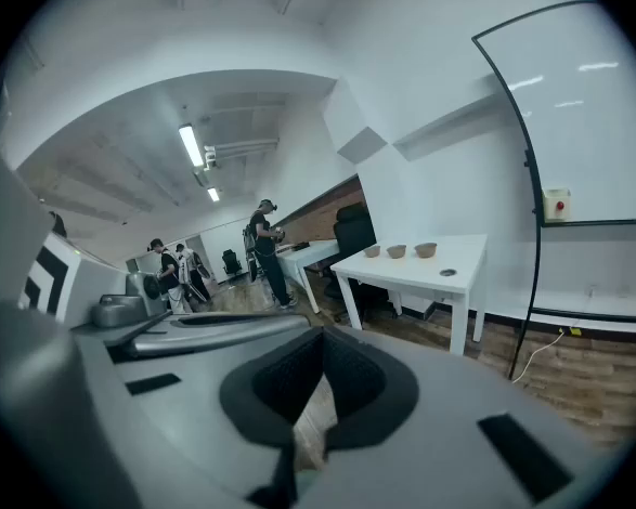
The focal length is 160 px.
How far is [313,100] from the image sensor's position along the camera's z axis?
1429mm

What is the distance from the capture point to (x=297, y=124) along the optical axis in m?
1.87

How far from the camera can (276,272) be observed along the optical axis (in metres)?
2.32

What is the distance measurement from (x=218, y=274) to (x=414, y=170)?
587.4 cm

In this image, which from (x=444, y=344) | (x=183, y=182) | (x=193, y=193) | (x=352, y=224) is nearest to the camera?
(x=444, y=344)

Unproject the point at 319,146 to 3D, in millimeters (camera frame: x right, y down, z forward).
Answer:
(6, -1269, 1699)

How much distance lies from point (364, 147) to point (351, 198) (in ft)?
2.41

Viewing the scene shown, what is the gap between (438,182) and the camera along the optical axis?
0.92 m

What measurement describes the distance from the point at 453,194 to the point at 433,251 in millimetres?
560

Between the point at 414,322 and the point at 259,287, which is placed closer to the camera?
the point at 414,322

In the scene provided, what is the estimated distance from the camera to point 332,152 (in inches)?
61.54

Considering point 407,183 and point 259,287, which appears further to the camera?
point 259,287

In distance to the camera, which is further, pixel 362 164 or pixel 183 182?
pixel 183 182

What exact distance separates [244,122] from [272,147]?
27.97 inches

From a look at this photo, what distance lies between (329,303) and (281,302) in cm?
80.0

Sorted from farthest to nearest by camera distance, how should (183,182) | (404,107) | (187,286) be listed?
1. (183,182)
2. (187,286)
3. (404,107)

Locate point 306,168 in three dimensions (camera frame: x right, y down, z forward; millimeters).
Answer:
(-174, -1210, 2118)

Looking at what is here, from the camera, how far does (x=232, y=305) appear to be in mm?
3073

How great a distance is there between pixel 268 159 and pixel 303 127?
1.81 meters

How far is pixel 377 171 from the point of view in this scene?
1.14 m

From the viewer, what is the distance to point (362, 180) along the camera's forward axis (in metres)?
1.31

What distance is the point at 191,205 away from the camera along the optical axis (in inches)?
178.61

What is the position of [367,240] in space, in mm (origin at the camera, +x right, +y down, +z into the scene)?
(496, -133, 1574)
